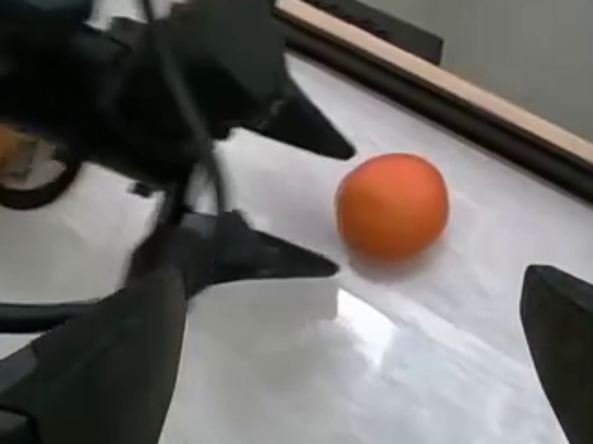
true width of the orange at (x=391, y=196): 7 cm
